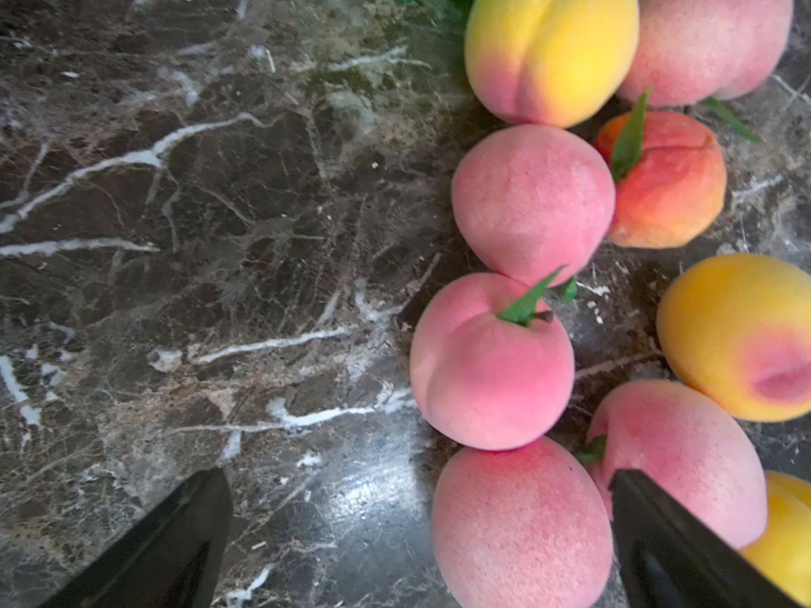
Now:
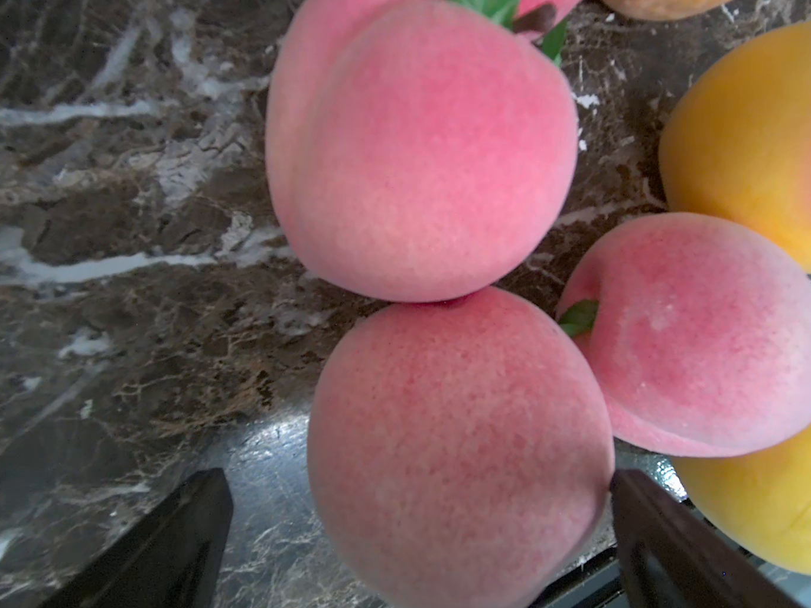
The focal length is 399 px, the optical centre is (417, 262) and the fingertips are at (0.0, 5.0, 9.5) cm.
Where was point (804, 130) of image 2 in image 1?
[727, 340]
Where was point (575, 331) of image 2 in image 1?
[592, 460]
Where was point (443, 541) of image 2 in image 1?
[508, 585]
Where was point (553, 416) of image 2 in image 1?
[565, 521]
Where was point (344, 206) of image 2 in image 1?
[455, 414]
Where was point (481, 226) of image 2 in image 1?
[520, 425]
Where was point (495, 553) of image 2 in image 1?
[535, 594]
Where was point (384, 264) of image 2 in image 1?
[473, 438]
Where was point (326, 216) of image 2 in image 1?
[445, 415]
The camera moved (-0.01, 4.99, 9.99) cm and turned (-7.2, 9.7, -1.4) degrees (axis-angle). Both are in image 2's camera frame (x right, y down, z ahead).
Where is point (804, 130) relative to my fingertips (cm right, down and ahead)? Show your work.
Same point in image 1: (727, 340)
Lens distortion: small
Corrected for the turn = (727, 340) rotated by (7.2, -9.7, 1.4) degrees = (625, 289)
Shift in x = 625 - 804 = -179 px
Pixels from centre = 625 - 417 = 208 px
Depth = (focal length · move right - pixels from centre · move ahead) / shift = (399 · (-0.01) - 208 · 9.99) / (-179) = (-3.99 - 2077.92) / (-179) = -2081.91 / (-179) = 11.6 cm
Right of the camera ≈ 11.3 cm
Down from the camera ≈ -3.6 cm
Offset = (right, down, depth) - fingertips = (11.3, -3.6, 11.6) - (0.0, 5.0, 9.5) = (11.3, -8.6, 2.1) cm
Between the fingers? no
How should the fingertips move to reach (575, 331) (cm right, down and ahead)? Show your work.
Same point in image 1: (592, 460)
Lens distortion: small
Corrected for the turn = (592, 460) rotated by (7.2, -9.7, 1.4) degrees = (506, 395)
Shift in x = 506 - 575 = -69 px
Pixels from centre = 506 - 417 = 89 px
Depth = (focal length · move right - pixels from centre · move ahead) / shift = (399 · (-0.01) - 89 · 9.99) / (-69) = (-3.99 - 889.11) / (-69) = -893.1 / (-69) = 12.9 cm
Right of the camera = (x - centre x) · depth / focal length = (575 - 417) · 12.9 / 399 = 5.1 cm
Down from the camera = (y - centre y) · depth / focal length = (331 - 262) · 12.9 / 399 = 2.2 cm
Offset = (right, down, depth) - fingertips = (5.1, 2.2, 12.9) - (0.0, 5.0, 9.5) = (5.1, -2.8, 3.4) cm
Between the fingers? no
